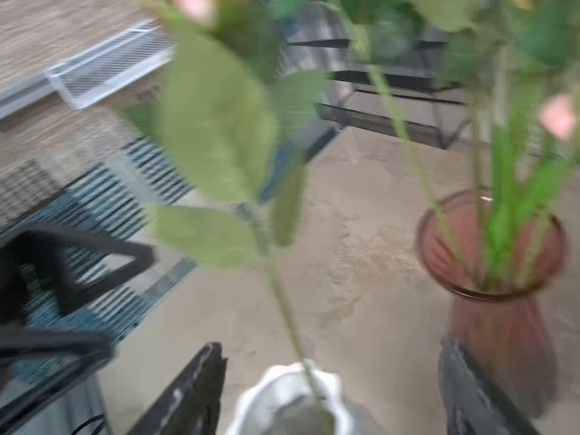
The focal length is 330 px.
<question>In the end effector's frame, what displacement reaches the white vase at (274, 399)?</question>
<answer>left 0.033 metres, down 0.114 metres and forward 0.060 metres</answer>
